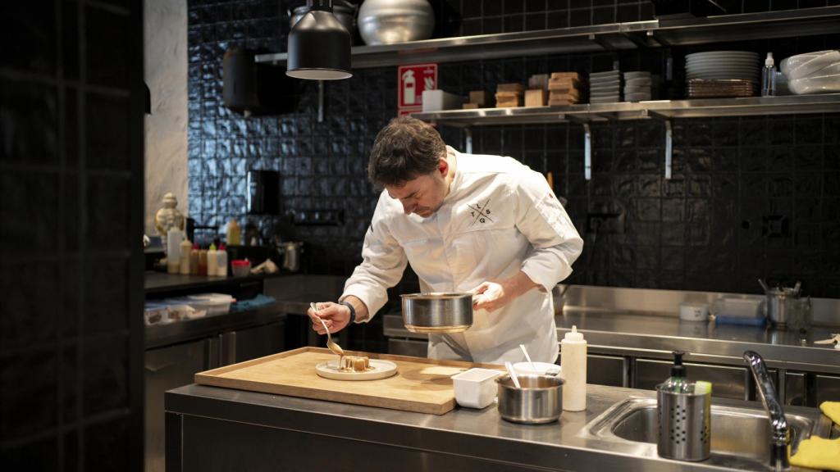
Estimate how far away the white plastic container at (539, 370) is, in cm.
209.8
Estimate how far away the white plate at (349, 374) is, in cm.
235.2
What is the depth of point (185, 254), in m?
4.762
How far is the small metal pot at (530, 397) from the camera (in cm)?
193.2
